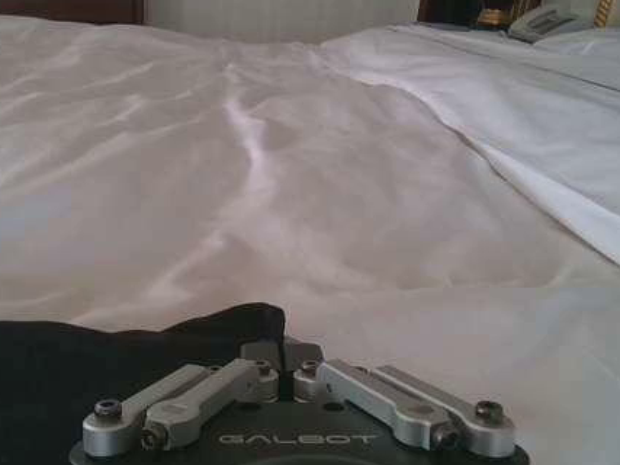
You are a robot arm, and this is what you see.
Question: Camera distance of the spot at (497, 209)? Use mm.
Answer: 442 millimetres

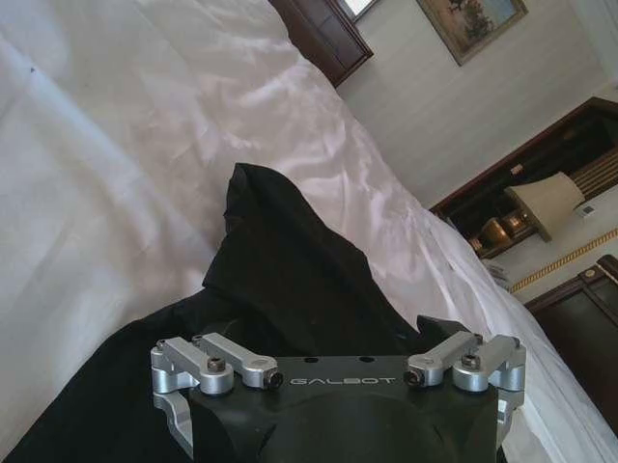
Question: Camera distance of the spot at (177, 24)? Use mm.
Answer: 452 millimetres

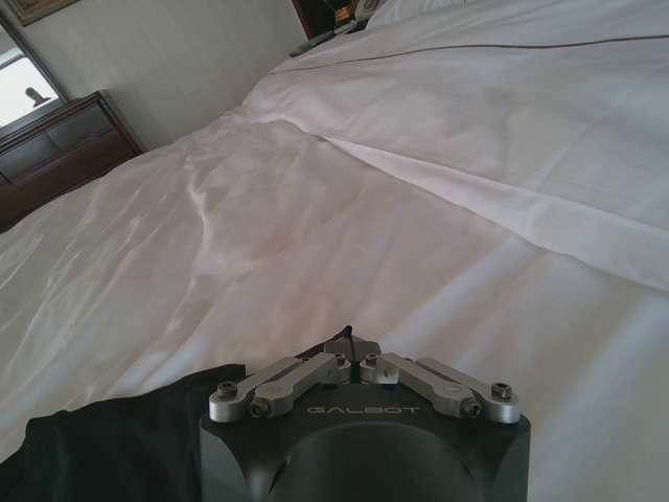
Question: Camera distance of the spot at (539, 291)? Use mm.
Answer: 252 millimetres

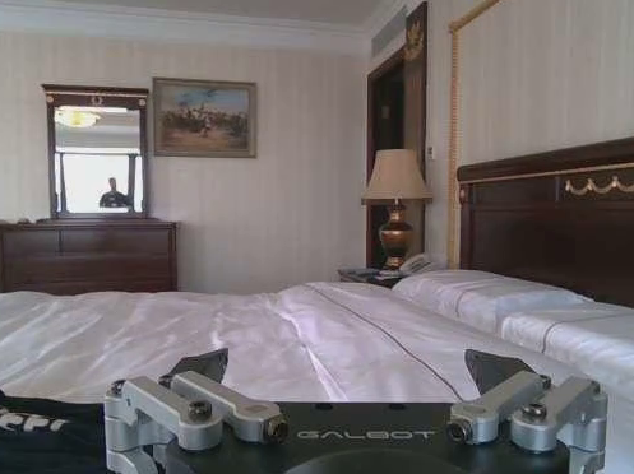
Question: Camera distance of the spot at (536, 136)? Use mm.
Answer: 2059 millimetres

